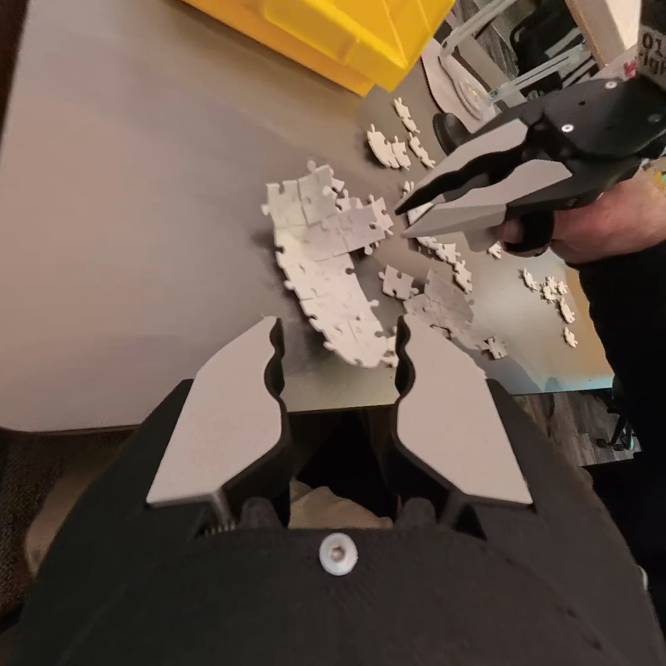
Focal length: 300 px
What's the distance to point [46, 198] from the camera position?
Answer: 0.143 meters.
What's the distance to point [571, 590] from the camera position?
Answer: 0.046 meters.
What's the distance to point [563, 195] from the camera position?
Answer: 0.182 meters.
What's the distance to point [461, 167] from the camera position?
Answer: 0.219 meters.
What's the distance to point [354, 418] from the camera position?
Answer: 0.395 meters.
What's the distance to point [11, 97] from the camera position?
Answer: 0.149 meters.
